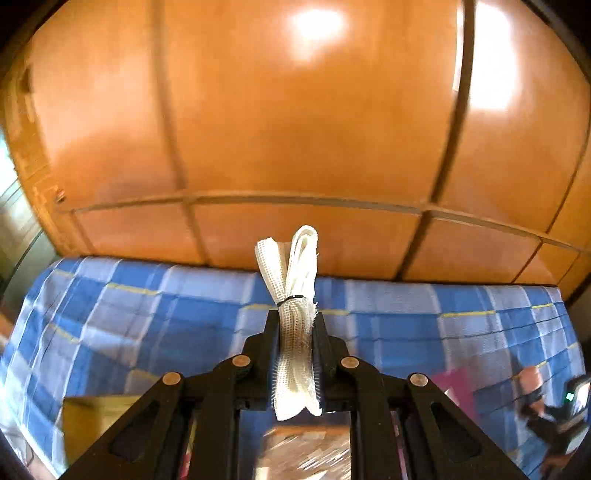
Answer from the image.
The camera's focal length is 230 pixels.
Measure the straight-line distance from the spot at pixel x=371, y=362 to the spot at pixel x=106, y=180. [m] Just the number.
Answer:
0.563
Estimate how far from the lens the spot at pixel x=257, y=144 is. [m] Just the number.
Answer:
0.263
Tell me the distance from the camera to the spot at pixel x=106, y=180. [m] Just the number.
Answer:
0.301
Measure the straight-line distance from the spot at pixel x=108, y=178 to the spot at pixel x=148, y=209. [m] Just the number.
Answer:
0.110
